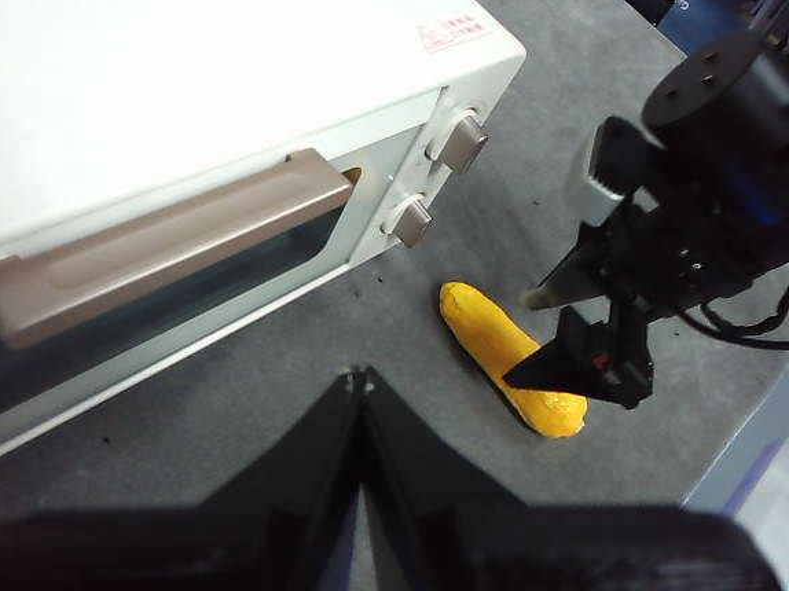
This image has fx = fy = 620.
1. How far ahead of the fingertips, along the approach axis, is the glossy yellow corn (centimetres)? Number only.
29.5
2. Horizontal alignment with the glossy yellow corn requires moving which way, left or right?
right
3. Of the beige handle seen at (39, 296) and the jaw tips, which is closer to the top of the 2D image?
the beige handle seen at (39, 296)
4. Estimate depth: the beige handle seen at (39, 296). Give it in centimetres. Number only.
18.8
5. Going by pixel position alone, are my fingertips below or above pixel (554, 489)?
above
